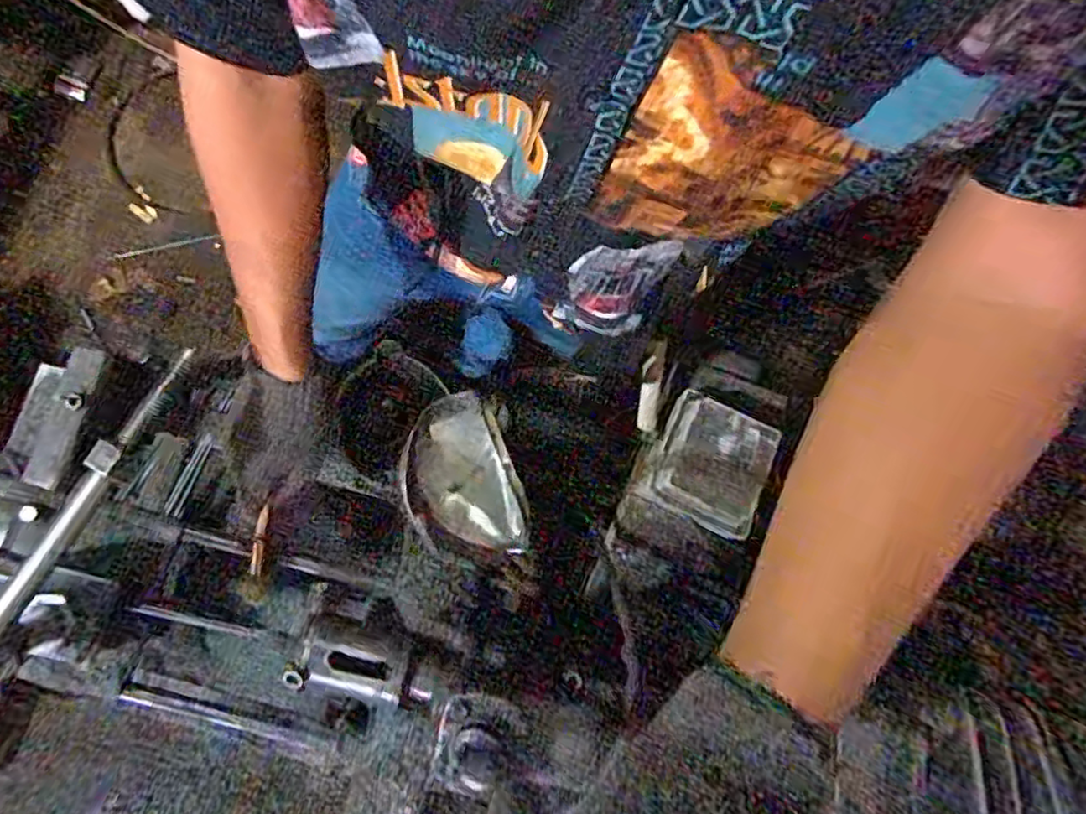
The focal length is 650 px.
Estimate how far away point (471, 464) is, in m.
0.571
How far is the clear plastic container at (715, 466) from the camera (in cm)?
67.1
